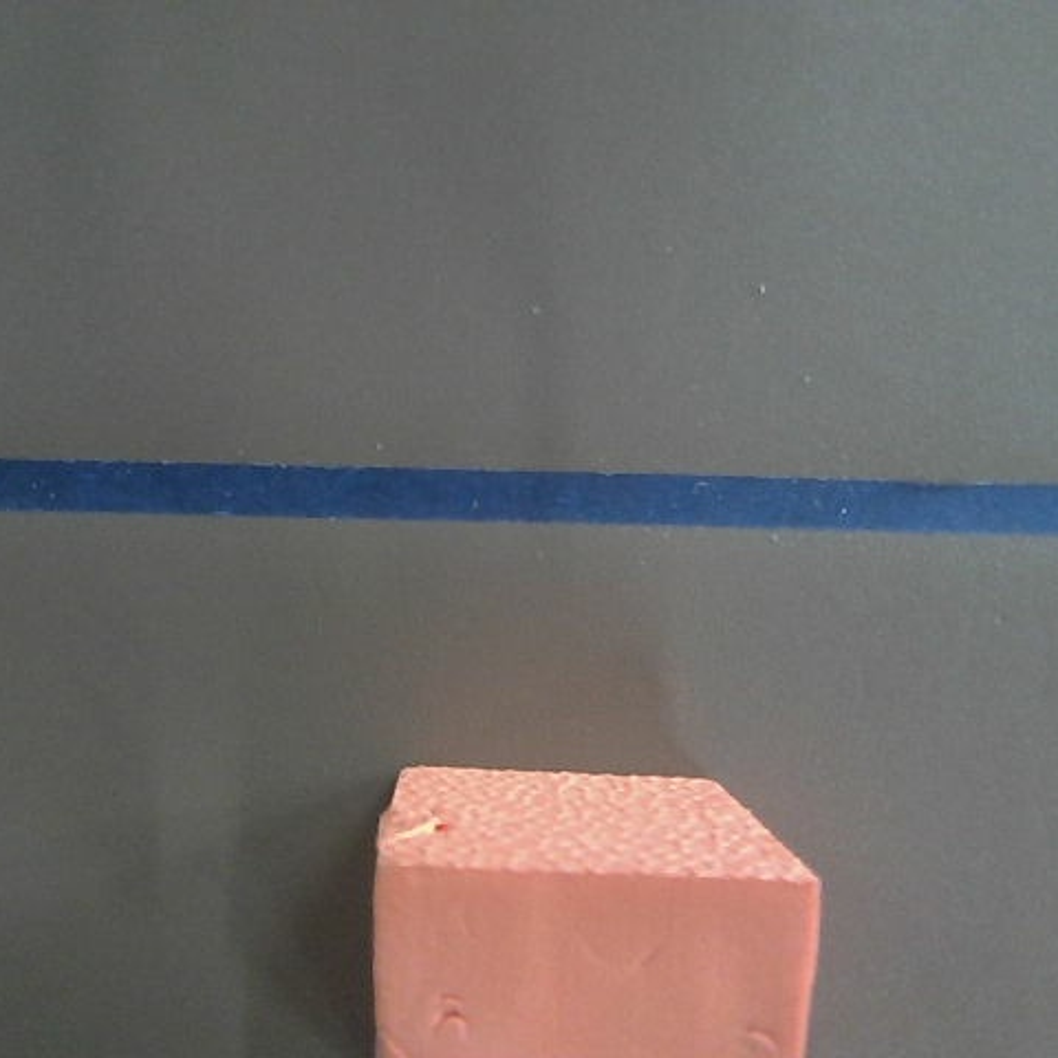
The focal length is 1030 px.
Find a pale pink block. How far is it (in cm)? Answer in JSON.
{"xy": [567, 915], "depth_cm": 13.5}
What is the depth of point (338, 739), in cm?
19.4
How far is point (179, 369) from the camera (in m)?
0.195
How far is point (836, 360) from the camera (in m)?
0.197
